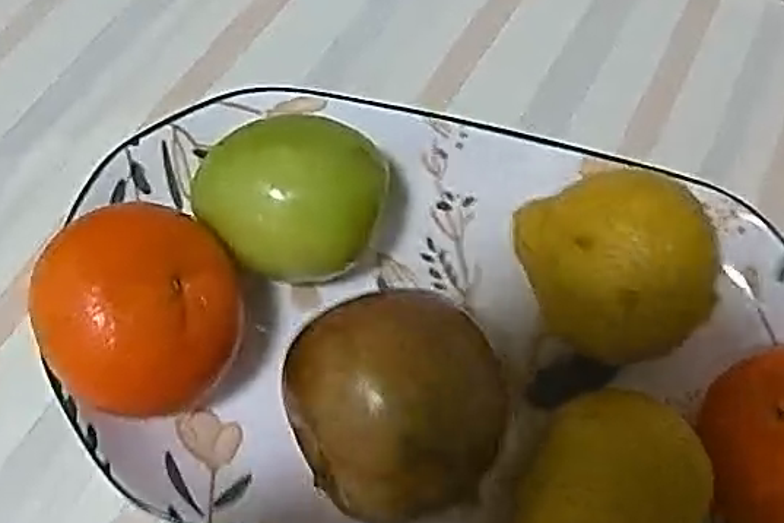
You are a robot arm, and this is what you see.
Input: Would the floral plate at (162, 443) sit on the right once the photo is rotated through 180 degrees?
Options: no | yes
Output: yes
Input: If the floral plate at (162, 443) were slid straight up to the top edge of the photo, would it still be in the left half?
Options: no | yes
Output: yes
